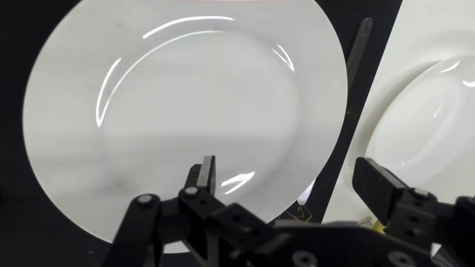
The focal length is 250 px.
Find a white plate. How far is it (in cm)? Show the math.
Location: (172, 82)
Opposite edges: (23, 120), (342, 120)
Size in the image = 342 - 23 = 319 px
Real size ≈ 23.9 cm
Distance = focal length * real size / size in the image = 250 * 23.9 / 319 = 18.7 cm
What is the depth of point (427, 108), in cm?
30.9
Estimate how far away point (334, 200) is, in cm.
33.9
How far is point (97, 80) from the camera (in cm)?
16.1
